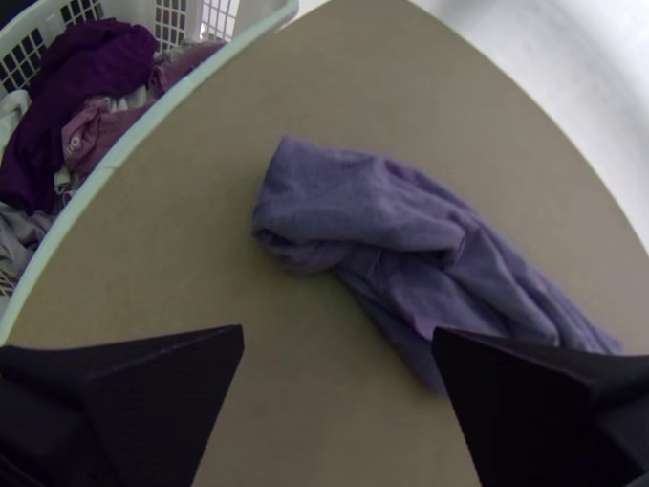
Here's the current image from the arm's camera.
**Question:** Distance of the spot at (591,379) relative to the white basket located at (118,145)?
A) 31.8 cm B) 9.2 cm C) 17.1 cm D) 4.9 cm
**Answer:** A

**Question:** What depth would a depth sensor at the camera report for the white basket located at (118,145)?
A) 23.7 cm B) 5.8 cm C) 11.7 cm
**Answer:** A

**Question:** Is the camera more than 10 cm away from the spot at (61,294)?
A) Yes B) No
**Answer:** A

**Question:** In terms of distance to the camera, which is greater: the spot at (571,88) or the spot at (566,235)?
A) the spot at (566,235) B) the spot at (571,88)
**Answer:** B

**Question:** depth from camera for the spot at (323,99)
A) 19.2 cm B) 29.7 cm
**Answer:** B

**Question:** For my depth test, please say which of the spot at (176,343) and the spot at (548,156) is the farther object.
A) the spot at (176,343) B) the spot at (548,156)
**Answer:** B

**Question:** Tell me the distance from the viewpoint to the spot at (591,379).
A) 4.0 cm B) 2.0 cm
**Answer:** A

